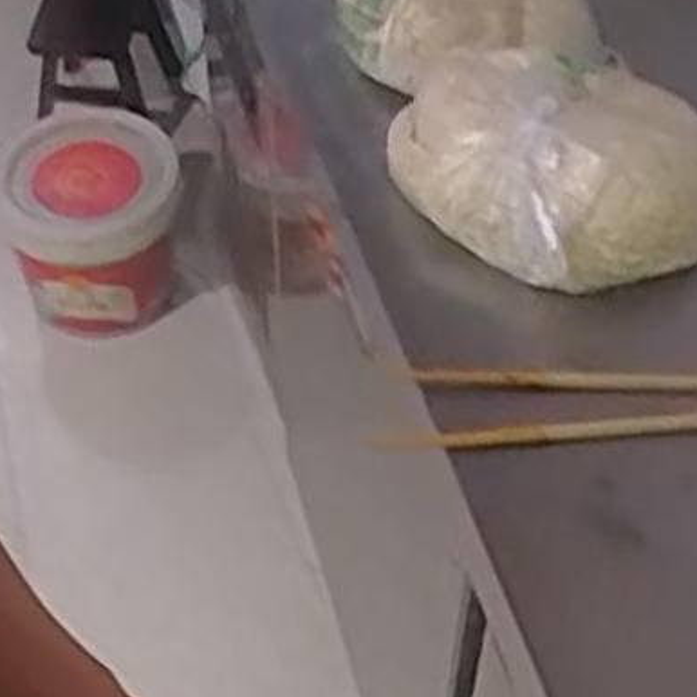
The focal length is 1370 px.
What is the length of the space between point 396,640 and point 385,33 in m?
0.629

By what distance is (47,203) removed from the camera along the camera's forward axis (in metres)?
1.609

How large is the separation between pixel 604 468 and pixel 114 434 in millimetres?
1135

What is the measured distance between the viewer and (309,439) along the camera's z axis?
4.425 feet

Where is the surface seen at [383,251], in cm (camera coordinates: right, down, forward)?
(2.1, -5.8, 82.5)

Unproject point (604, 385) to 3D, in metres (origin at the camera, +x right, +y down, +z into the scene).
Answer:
(0.134, 0.019, 0.726)

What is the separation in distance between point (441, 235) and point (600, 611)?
232 millimetres

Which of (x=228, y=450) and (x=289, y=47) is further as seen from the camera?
(x=228, y=450)

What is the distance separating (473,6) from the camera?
31.39 inches

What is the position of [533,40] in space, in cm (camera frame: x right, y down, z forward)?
(10.6, -17.7, 78.5)

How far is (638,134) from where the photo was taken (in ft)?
2.445

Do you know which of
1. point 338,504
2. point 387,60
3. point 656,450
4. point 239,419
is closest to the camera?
point 656,450

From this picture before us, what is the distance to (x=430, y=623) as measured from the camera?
1227 mm

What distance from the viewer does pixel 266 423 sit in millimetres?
1662

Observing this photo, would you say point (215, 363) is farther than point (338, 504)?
Yes

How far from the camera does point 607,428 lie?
0.712 meters

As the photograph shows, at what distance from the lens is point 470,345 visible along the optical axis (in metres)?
0.806

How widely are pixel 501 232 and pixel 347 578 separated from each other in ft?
2.081

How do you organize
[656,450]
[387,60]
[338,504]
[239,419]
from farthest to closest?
[239,419] > [338,504] > [387,60] > [656,450]

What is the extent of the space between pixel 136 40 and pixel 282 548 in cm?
72.0

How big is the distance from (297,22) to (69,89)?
100.2cm

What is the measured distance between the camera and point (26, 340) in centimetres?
179.3

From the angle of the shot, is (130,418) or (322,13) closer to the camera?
(322,13)
